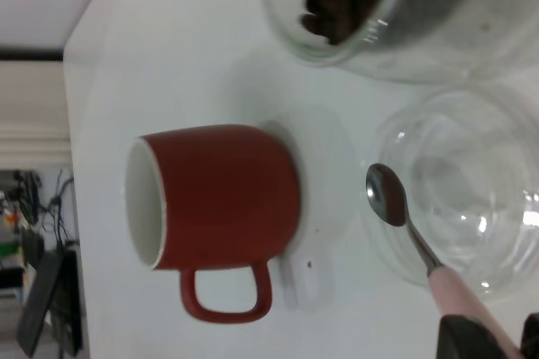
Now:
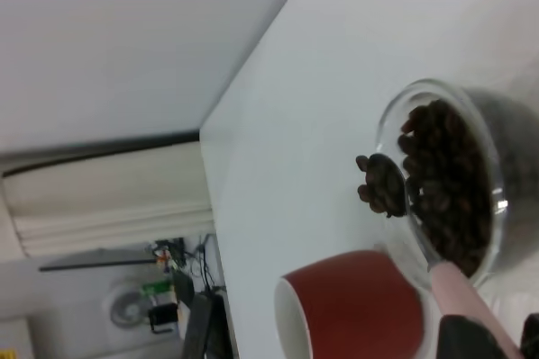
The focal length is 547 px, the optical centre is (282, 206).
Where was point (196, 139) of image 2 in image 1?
[59, 59]
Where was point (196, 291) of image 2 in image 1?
[47, 248]
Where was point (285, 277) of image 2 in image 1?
[144, 138]
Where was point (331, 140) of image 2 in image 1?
[215, 18]
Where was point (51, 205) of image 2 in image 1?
out of view
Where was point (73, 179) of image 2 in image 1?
out of view
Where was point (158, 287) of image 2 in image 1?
[4, 249]
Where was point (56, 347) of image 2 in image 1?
out of view
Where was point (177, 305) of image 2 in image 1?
[23, 269]
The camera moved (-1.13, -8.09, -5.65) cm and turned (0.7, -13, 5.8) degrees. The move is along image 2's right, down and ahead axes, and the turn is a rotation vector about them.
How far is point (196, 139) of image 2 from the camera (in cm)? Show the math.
Same point in image 1: (59, 59)
Lens distortion: small
With the camera's turn undone = (59, 59) rotated by (-0.7, 13, -5.8) degrees = (182, 91)
Disparity in y = 91 - 139 = -48 px
Pixels from centre = 91 - 206 = -115 px
Depth = (focal length * move down - pixels from centre * move ahead) / disparity = (547 * (-8.09) - (-115) * (-5.65)) / (-48) = (-4425.23 - 649.75) / (-48) = -5074.98 / (-48) = 105.7 cm
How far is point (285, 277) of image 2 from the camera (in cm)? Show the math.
Same point in image 1: (144, 138)
Lens distortion: small
With the camera's turn undone = (144, 138) rotated by (-0.7, 13, -5.8) degrees = (265, 154)
Disparity in y = 154 - 277 = -123 px
Pixels from centre = 154 - 206 = -52 px
Depth = (focal length * move down - pixels from centre * move ahead) / disparity = (547 * (-8.09) - (-52) * (-5.65)) / (-123) = (-4425.23 - 293.8) / (-123) = -4719.03 / (-123) = 38.4 cm
